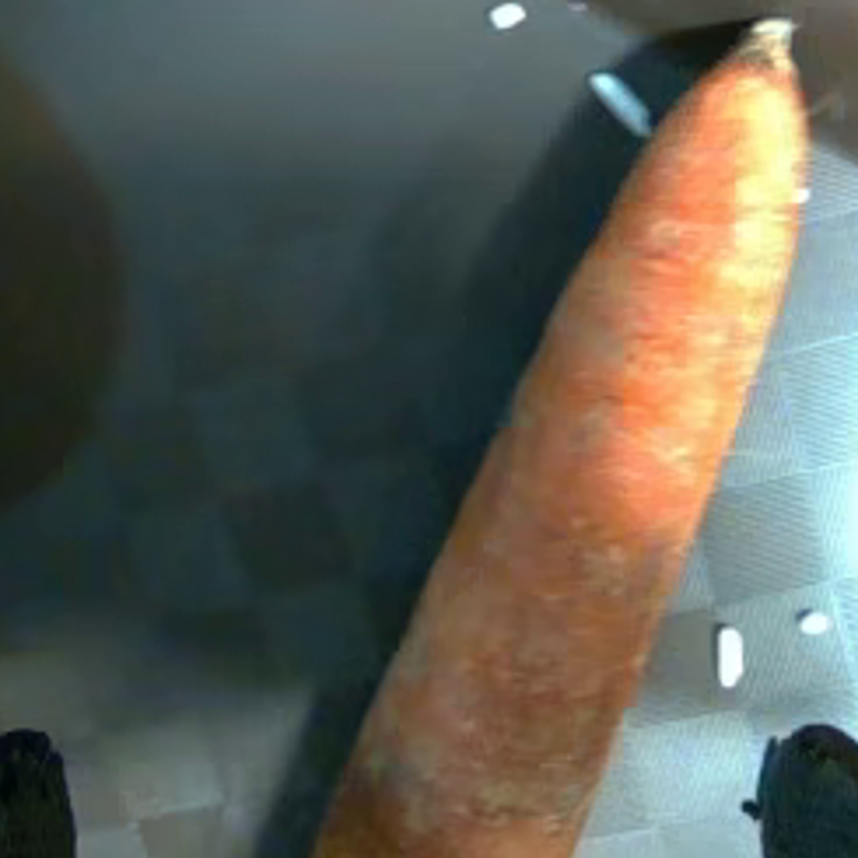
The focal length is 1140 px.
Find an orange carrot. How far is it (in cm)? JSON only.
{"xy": [513, 681], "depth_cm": 10.3}
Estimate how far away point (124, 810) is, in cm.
14.0
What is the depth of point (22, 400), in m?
0.128
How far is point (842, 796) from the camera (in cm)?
8.1
